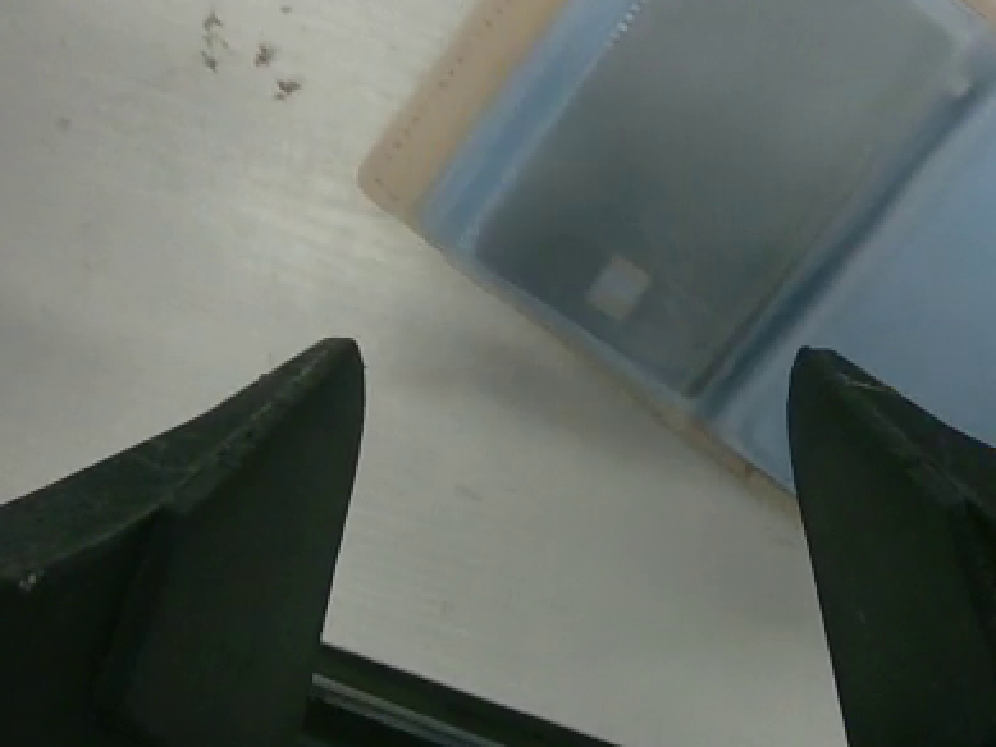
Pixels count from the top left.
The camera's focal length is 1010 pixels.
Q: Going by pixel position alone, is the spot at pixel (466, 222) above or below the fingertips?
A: above
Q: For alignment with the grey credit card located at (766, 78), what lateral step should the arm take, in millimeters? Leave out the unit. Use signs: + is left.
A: -36
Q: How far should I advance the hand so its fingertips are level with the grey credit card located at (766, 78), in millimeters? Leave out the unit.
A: 64
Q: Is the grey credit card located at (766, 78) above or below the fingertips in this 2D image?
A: above
